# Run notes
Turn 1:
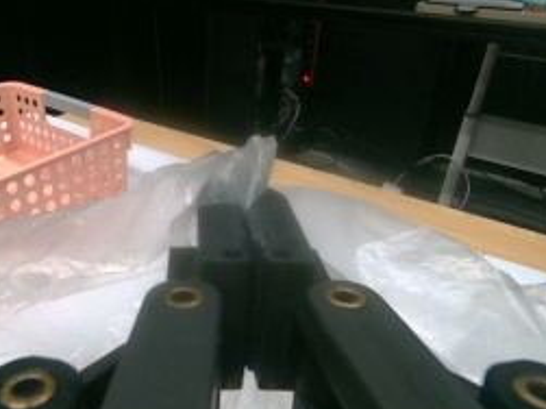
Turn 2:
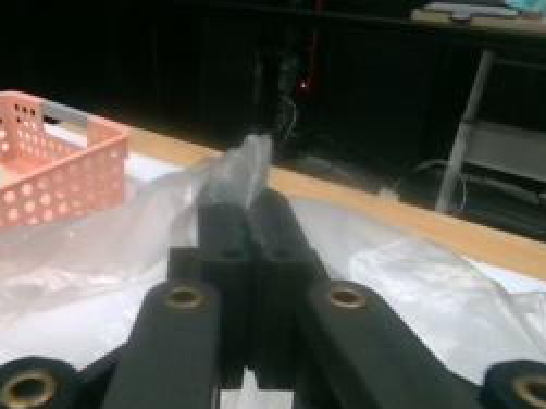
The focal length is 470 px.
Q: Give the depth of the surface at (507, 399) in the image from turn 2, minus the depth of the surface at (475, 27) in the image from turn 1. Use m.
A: -0.93
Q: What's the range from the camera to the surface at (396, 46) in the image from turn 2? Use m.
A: 1.76
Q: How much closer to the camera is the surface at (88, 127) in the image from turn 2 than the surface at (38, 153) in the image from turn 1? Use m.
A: 0.07
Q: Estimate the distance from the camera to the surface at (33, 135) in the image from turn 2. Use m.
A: 0.50
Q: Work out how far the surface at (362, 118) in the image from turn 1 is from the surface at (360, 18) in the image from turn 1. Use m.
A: 0.92
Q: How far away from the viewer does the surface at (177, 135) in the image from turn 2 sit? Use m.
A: 1.65
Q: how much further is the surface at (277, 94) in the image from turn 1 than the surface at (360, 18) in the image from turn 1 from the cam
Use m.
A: 0.92
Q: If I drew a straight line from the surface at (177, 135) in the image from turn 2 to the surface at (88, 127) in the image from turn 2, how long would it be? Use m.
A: 1.23
